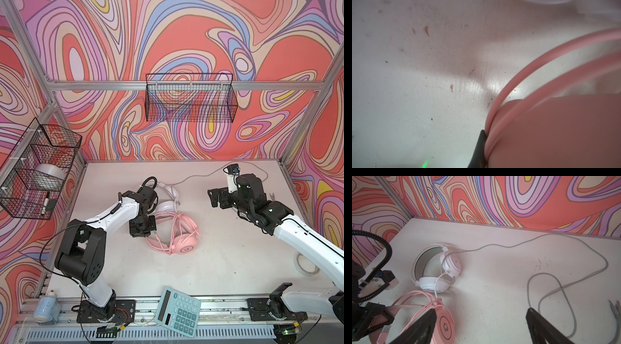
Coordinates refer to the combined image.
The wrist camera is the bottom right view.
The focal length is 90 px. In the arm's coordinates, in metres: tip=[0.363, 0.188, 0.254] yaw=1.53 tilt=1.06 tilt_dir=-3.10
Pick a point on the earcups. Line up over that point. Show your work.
Earcups: at (445, 327)
Where the gripper would land: (491, 322)
Error right in the image ≈ -0.106 m
Error up in the image ≈ -0.011 m
Image right, in the arm's axes = (cos(yaw), sin(yaw)) = (cos(1.53), sin(1.53)) = (0.041, 0.999)
Image up, in the arm's axes = (-sin(yaw), cos(yaw)) = (-0.999, 0.041)
Move = error right · image right + error up · image up = -0.106 · (0.041, 0.999) + (-0.011) · (-0.999, 0.041) = (0.007, -0.106) m
Goal = tip + move = (0.363, 0.188) + (0.007, -0.106) = (0.370, 0.082) m
Distance to move = √(0.007² + (-0.106)²) = 0.106 m
Lined up to begin with (within 0.02 m)? 0.106 ≥ 0.02, so no
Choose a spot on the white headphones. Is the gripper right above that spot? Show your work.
White headphones: at (439, 283)
Where the gripper would land: (491, 322)
Error right in the image ≈ -0.163 m
Error up in the image ≈ 0.101 m
Image right, in the arm's axes = (cos(yaw), sin(yaw)) = (cos(1.53), sin(1.53)) = (0.041, 0.999)
Image up, in the arm's axes = (-sin(yaw), cos(yaw)) = (-0.999, 0.041)
Move = error right · image right + error up · image up = -0.163 · (0.041, 0.999) + 0.101 · (-0.999, 0.041) = (-0.108, -0.159) m
Goal = tip + move = (0.363, 0.188) + (-0.108, -0.159) = (0.255, 0.029) m
Distance to move = √((-0.108)² + (-0.159)²) = 0.192 m
Lined up (within 0.02 m)? 0.192 ≥ 0.02, so no
